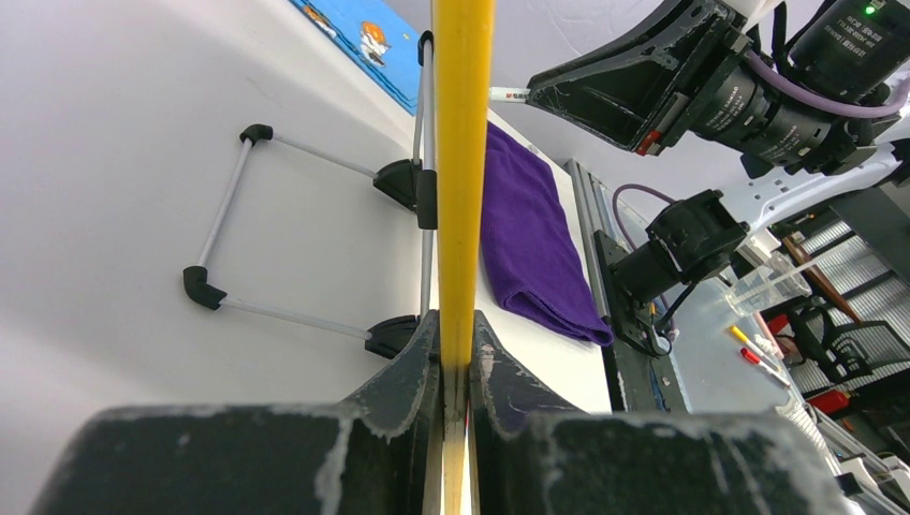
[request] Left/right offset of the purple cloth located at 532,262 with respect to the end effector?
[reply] Right: 2.8 in
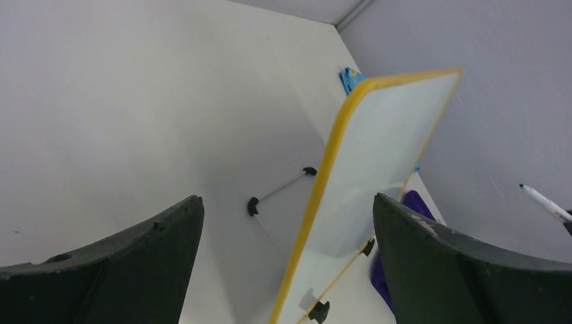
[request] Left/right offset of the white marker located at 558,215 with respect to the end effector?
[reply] Right: 10.5 in
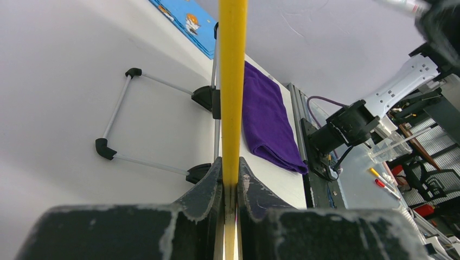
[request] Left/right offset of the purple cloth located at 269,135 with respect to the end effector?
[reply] Right: 2.8 in
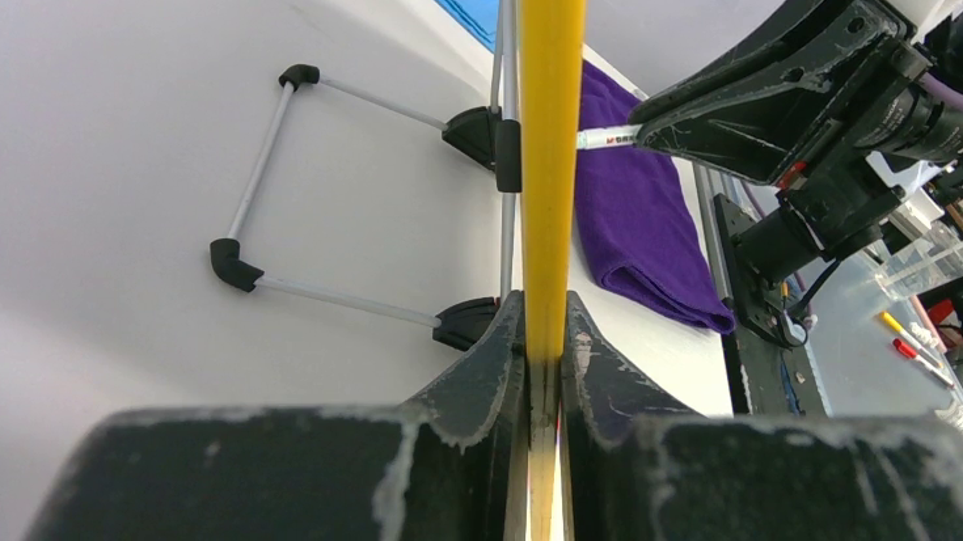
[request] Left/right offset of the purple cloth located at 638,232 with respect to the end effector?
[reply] Right: 2.8 in
